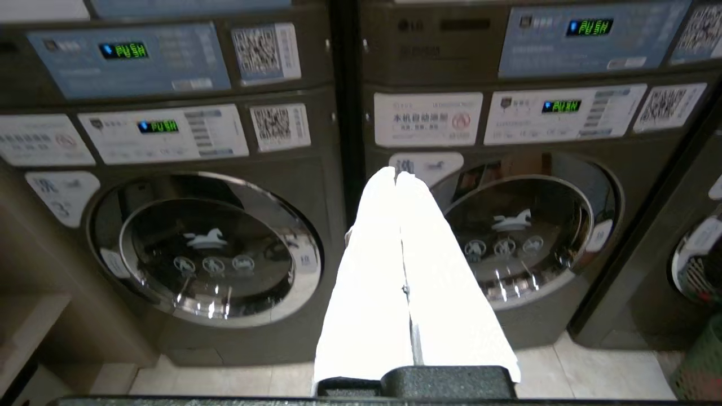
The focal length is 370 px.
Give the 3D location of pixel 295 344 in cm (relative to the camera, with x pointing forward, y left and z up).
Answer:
(121.0, 21.1, -44.7)

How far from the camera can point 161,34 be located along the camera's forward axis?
564 mm

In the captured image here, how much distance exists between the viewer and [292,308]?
103.4cm

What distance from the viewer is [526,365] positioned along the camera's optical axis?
125.7 centimetres

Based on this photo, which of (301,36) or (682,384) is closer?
(301,36)

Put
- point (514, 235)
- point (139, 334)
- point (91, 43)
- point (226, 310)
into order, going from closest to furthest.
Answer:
point (91, 43) < point (514, 235) < point (226, 310) < point (139, 334)

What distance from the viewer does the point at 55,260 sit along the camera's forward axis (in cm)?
91.0

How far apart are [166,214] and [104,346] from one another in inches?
28.12

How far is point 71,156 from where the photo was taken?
2.297 ft

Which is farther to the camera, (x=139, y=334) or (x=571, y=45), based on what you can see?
(x=139, y=334)

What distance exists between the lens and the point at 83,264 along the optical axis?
95.7 cm

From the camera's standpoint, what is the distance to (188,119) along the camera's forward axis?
2.174 ft

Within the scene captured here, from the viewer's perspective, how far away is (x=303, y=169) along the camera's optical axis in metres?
0.76

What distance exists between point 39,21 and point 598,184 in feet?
3.44

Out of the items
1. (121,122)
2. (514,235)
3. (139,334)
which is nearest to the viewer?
(121,122)

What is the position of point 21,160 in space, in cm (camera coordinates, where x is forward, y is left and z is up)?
(70.6, 64.7, 8.8)

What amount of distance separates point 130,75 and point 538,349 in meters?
1.41

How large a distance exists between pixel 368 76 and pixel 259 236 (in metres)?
0.45

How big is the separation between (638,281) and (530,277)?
1.023 feet

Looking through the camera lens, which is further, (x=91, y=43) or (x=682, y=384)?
(x=682, y=384)

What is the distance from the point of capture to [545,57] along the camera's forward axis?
1.987 feet

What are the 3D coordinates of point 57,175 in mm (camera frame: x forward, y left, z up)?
(731, 599, 62)

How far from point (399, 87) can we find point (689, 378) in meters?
1.25
